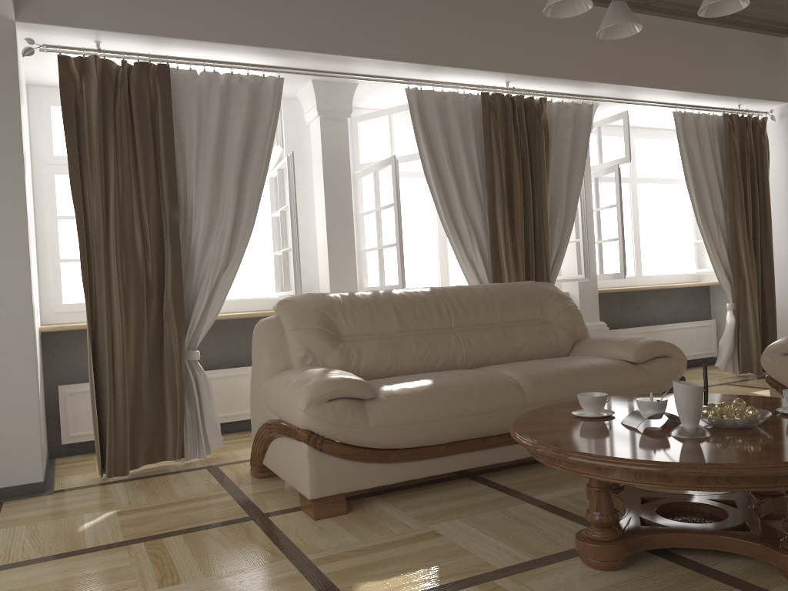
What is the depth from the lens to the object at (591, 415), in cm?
245.4
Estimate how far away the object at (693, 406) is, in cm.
207.5
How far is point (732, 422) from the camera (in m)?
2.15
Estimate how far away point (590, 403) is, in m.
2.42
